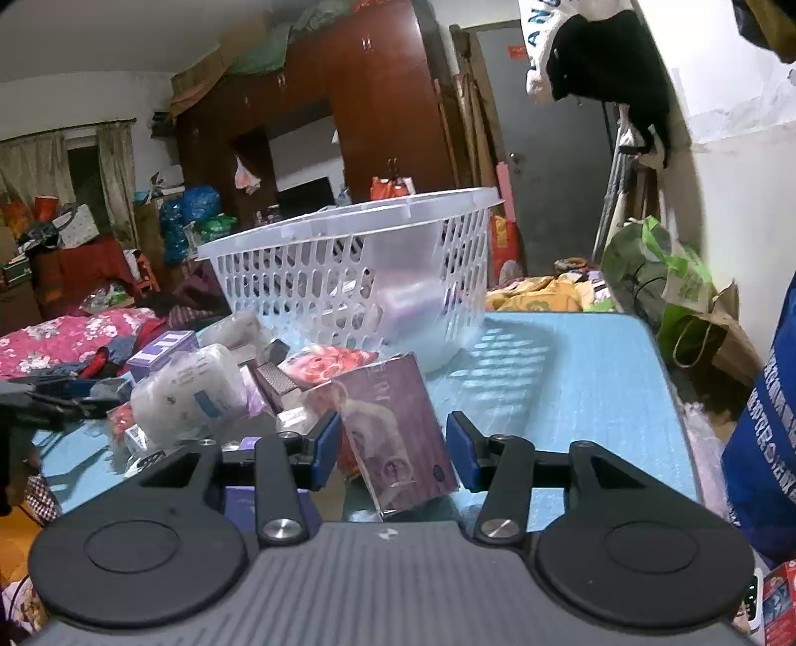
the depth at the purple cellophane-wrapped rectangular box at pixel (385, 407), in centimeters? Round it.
13 cm.
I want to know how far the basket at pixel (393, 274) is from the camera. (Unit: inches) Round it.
10 in.
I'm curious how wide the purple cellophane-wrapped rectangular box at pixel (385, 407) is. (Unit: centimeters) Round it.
3 cm.
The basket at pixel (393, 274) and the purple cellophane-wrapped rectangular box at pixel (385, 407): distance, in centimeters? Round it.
13 cm.
